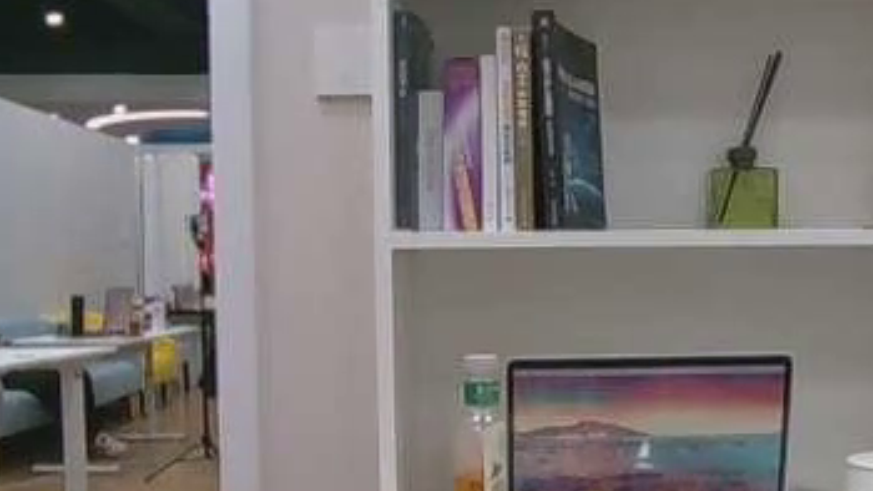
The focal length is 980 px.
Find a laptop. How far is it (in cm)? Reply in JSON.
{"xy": [642, 457], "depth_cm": 100.2}
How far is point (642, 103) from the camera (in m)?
1.285
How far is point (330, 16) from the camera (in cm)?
126.2
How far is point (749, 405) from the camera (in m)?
0.997
